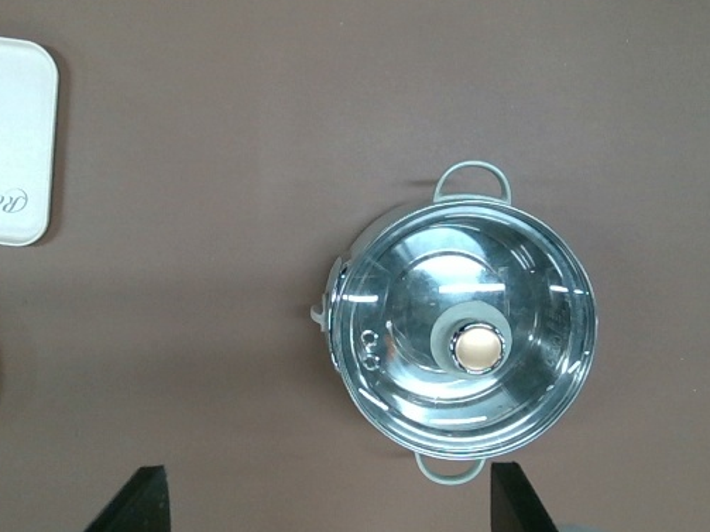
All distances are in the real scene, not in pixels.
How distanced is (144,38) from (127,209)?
0.611 ft

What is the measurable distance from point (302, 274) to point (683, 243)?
0.440 meters

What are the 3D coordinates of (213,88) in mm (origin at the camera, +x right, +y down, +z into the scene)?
(-154, -195, 602)

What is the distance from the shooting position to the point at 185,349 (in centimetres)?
62.9

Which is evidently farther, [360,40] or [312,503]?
[312,503]

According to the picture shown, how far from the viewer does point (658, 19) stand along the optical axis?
0.595 metres

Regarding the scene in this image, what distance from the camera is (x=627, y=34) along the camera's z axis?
59.7cm

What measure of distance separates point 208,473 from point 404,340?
0.970 feet

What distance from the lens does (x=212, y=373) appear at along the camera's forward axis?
632 mm

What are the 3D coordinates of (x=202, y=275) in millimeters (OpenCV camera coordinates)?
(-172, 11, 621)

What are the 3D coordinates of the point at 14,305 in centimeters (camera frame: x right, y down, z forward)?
(-38.7, 4.5, 62.4)

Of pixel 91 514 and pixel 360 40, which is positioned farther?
pixel 91 514

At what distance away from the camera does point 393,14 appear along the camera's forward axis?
23.43 inches

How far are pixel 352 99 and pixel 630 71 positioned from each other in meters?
0.311

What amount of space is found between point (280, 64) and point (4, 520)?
24.47 inches

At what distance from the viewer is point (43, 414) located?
2.085 feet

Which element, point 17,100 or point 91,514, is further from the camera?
point 91,514

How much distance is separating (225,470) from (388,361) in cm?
25.7

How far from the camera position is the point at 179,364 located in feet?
2.069

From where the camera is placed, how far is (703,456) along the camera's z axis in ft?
2.109

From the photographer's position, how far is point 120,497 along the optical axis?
0.130m
